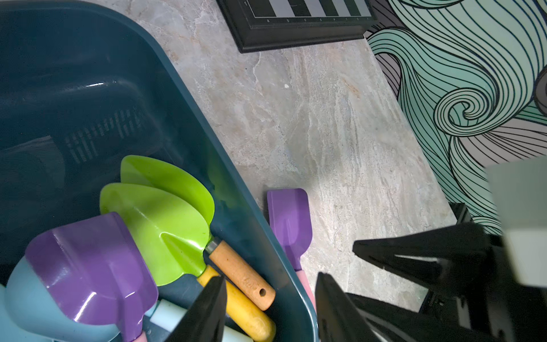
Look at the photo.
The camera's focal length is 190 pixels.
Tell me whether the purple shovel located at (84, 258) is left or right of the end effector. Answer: left
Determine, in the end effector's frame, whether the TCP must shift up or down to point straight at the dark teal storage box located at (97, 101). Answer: up
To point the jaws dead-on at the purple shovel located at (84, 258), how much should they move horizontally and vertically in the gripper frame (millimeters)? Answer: left 139 mm; down 30 mm
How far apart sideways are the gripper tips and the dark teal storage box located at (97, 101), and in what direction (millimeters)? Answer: left 173 mm
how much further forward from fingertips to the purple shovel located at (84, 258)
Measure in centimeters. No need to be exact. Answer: 4 cm
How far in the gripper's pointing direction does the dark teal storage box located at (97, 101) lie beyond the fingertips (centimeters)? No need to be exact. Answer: 14 cm
